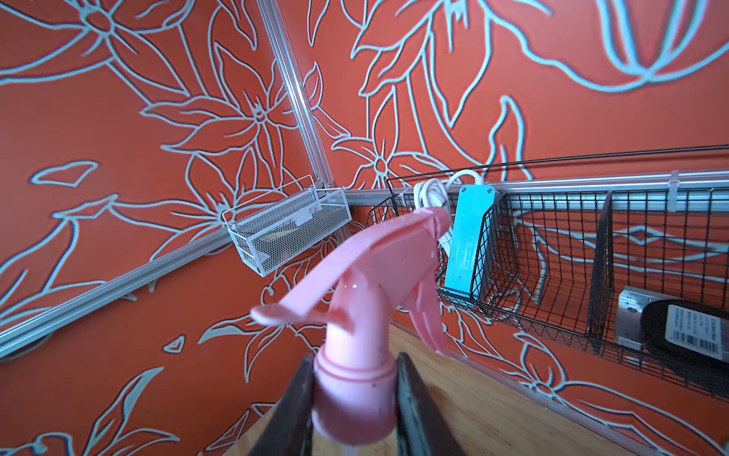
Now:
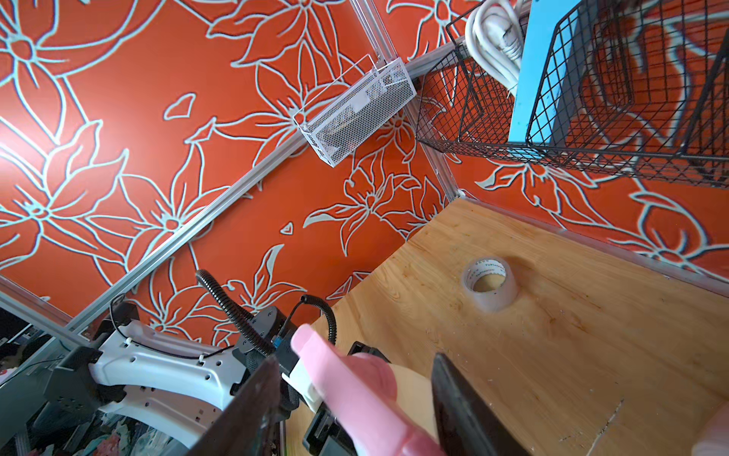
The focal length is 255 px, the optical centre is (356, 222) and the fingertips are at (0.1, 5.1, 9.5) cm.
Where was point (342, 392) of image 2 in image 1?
out of view
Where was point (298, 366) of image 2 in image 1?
out of view
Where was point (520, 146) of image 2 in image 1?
[464, 298]
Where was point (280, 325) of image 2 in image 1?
out of view
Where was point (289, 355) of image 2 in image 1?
out of view
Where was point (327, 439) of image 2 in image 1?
out of view
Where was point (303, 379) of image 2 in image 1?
out of view
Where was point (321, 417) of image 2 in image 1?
out of view
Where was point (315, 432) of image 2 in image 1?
out of view
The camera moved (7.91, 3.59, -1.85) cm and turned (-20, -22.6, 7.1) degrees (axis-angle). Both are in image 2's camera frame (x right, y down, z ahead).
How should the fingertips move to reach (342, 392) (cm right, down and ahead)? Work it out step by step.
Same point in image 1: out of view, so can't triangulate
Estimated depth ~ 10.0 cm
Right of the camera ~ -0.6 cm
Down from the camera ~ 6.2 cm
Offset = (right, down, depth) - fingertips = (-0.6, 6.2, 10.0) - (0.1, 5.1, 9.5) = (-0.7, 1.1, 0.5) cm
Between the fingers? maybe
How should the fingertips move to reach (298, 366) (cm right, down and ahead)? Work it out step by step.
Same point in image 1: out of view, so can't triangulate
Estimated depth ~ 20.7 cm
Right of the camera ~ -4.7 cm
Down from the camera ~ 10.9 cm
Offset = (right, down, depth) - fingertips = (-4.7, 10.9, 20.7) - (0.1, 5.1, 9.5) = (-4.8, 5.8, 11.2) cm
Between the fingers? no
